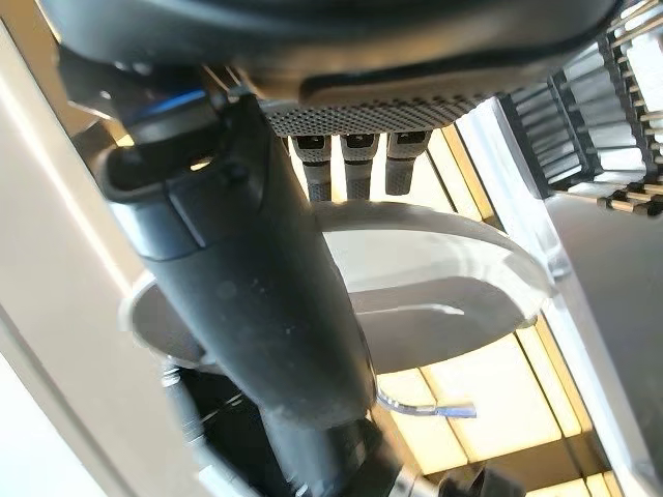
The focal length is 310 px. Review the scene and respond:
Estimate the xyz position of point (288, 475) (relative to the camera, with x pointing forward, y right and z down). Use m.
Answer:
(0.166, -0.023, 0.114)

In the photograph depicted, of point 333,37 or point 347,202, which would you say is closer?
point 333,37

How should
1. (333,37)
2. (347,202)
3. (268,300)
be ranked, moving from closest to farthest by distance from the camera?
(333,37)
(268,300)
(347,202)

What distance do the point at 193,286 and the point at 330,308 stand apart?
31 millimetres

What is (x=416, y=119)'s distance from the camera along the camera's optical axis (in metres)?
0.08

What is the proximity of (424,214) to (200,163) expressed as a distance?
89 millimetres

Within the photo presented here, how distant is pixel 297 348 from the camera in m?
0.07

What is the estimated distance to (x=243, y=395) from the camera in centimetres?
19.4

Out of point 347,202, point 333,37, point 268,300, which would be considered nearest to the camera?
point 333,37

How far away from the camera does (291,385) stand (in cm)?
8.0

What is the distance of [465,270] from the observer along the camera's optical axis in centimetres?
14.8

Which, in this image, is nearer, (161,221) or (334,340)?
(161,221)

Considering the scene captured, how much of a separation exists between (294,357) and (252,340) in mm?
11

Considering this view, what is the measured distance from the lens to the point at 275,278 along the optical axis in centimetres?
6.3

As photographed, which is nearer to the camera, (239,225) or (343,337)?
(239,225)

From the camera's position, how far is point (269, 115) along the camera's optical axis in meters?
0.08

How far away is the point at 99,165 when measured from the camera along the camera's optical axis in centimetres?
5.3

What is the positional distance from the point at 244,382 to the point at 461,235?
9.4 cm

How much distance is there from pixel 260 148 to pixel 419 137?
0.275 ft

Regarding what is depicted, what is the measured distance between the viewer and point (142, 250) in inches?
2.28

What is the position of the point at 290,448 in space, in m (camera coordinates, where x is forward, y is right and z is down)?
(0.152, -0.020, 0.091)

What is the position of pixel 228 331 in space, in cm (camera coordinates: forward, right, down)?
(6.9, -2.3, 1.6)

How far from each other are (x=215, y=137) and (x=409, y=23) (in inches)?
1.33
